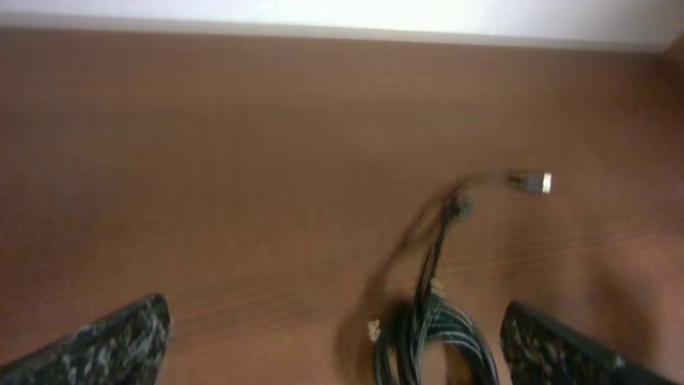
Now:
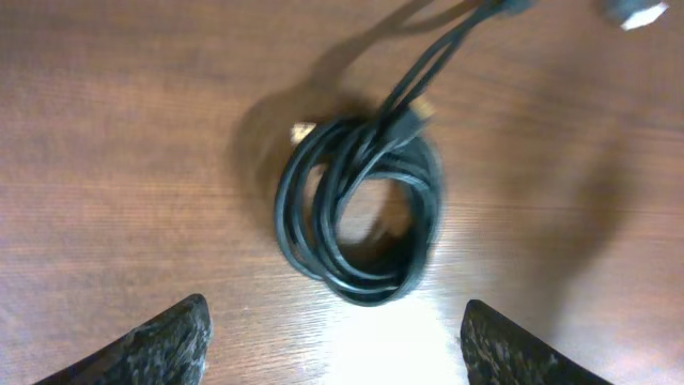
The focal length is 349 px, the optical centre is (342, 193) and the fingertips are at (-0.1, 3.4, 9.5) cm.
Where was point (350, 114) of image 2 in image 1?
[398, 305]
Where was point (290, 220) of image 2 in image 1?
out of view
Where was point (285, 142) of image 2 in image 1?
[366, 339]
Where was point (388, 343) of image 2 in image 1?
out of view
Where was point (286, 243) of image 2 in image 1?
out of view
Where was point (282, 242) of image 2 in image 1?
out of view
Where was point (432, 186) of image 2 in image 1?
[472, 334]
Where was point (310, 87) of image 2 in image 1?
[368, 296]
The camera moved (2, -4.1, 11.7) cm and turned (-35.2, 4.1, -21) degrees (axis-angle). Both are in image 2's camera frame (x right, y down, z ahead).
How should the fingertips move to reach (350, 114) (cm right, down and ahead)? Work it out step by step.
In image 1: (398, 305)
Lens distortion: small
Without the rotation = (398, 305) rotated by (35.2, -4.1, 21) degrees = (368, 96)
Disparity in x = 368 − 350 = 18 px
Pixels from centre = 368 − 342 = 26 px
Depth = (focal length × move right − pixels from centre × move ahead) / disparity = (349 × 2 − 26 × 11.7) / 18 = (698 − 304.2) / 18 = 393.8 / 18 = 21.9 cm
Right of the camera = (x − centre x) × depth / focal length = (350 − 342) × 21.9 / 349 = 0.5 cm
Down from the camera = (y − centre y) × depth / focal length = (114 − 193) × 21.9 / 349 = -5.0 cm
Offset = (right, down, depth) − fingertips = (0.5, -5.0, 21.9) − (-0.1, 3.4, 9.5) = (0.6, -8.4, 12.4) cm
Would the fingertips close on that exact spot? no
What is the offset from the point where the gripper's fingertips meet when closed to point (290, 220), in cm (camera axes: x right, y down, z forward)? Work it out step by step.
In image 1: out of view, so can't triangulate
Depth by eye ≈ 20.1 cm
Right of the camera = (x − centre x) × depth / focal length = (290 − 342) × 20.1 / 349 = -3.0 cm
Down from the camera = (y − centre y) × depth / focal length = (220 − 193) × 20.1 / 349 = 1.6 cm
Offset = (right, down, depth) − fingertips = (-3.0, 1.6, 20.1) − (-0.1, 3.4, 9.5) = (-2.9, -1.8, 10.6) cm
Would the fingertips close on that exact spot? no
